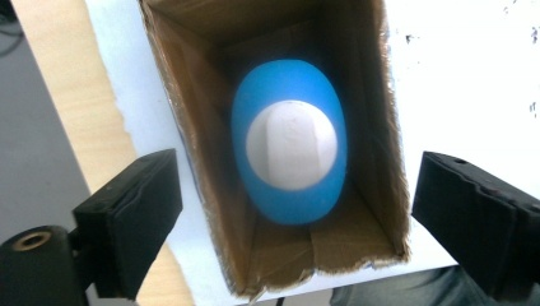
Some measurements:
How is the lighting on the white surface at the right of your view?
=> It is very bright and looks overexposed.
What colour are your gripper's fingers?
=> Black
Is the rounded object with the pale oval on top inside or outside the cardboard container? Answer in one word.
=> Inside
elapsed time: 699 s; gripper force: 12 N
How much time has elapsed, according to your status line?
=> The elapsed time is 699 s.
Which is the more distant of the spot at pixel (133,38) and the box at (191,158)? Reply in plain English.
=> The spot at pixel (133,38).
